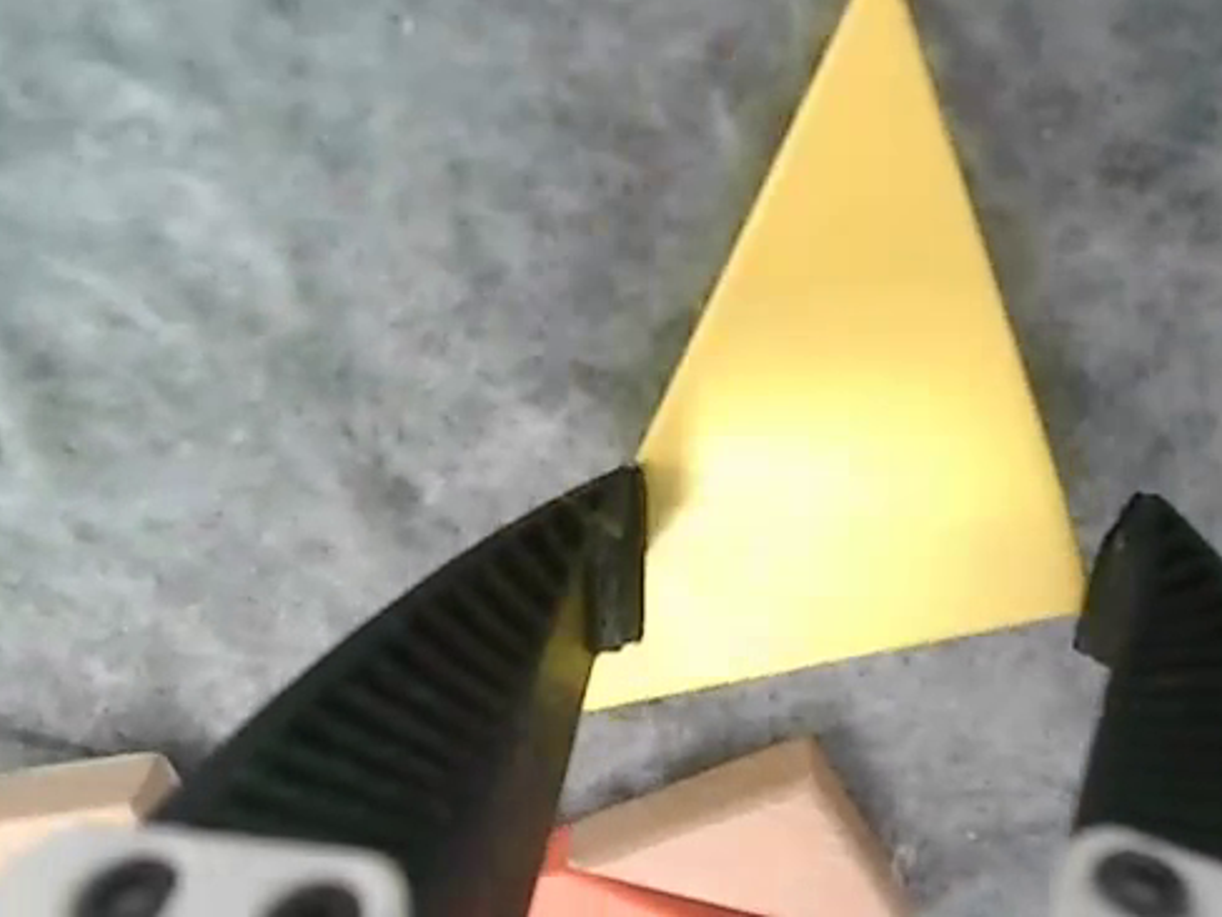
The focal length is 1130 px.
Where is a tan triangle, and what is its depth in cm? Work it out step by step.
Pixel: (765, 835)
Opposite edges: (572, 828), (865, 828)
Span in pixels = 865 - 572 = 293 px
Real span ≈ 3.8 cm
Distance from the camera = focal length * real span / span in pixels = 1130 * 3.8 / 293 = 14.7 cm
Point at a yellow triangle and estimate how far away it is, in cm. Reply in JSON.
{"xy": [847, 454], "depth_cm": 11.7}
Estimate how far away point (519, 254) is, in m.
0.117
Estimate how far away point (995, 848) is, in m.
0.149
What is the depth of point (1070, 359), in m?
0.118
